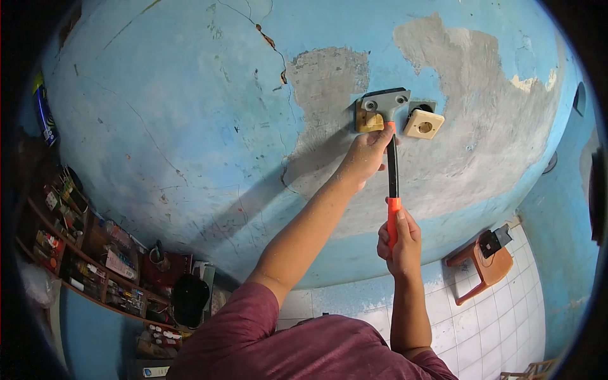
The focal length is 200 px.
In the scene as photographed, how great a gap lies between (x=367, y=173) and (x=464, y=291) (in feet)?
6.077

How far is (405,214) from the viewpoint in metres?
0.320

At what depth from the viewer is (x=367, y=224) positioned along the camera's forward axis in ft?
2.333

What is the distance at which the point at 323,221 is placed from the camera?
1.078ft

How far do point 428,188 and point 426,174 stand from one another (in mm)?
82

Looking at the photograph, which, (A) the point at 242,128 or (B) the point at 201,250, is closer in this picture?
(A) the point at 242,128

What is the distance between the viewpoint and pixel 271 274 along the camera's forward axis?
0.321m

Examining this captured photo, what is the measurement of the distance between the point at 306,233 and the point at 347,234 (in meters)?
0.485

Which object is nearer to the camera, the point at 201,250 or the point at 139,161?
the point at 139,161

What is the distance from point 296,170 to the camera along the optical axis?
18.54 inches

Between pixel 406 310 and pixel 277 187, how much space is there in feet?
1.414

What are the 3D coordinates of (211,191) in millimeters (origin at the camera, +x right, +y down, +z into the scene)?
(-273, -12, 505)

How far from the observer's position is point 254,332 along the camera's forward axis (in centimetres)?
21.2

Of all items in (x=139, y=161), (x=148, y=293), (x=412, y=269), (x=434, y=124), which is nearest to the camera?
(x=412, y=269)

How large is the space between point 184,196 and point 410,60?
670 mm

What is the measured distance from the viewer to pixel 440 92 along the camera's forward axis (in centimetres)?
31.0

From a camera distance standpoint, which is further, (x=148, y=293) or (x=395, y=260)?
(x=148, y=293)

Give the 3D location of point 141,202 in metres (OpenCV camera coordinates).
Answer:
(-0.596, 0.022, 0.511)

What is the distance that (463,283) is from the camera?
1266 mm

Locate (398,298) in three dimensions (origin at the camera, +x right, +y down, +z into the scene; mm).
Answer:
(186, 209, 326)

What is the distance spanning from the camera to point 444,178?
539 mm

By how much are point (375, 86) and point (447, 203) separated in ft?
2.107

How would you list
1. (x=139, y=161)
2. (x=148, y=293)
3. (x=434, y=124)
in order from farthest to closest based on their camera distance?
(x=148, y=293)
(x=139, y=161)
(x=434, y=124)
